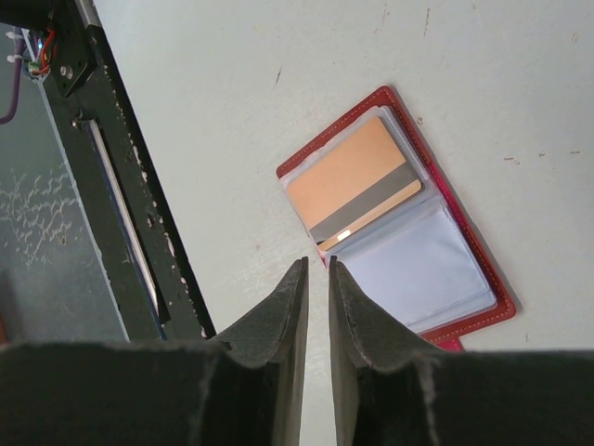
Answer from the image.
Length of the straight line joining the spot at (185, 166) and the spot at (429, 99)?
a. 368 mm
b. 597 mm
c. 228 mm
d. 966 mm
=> c.
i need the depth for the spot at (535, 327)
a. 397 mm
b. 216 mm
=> b.
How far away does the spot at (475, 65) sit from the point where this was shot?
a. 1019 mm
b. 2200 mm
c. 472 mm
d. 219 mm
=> d.
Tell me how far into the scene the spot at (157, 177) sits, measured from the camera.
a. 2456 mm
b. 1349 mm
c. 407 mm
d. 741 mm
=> c.
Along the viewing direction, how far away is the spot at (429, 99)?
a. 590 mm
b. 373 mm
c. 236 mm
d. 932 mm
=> c.
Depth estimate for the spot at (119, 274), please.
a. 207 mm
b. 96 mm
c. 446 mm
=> c.
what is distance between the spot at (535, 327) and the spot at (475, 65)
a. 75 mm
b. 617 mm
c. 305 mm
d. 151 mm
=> d.
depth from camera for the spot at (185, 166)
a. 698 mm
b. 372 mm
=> b.
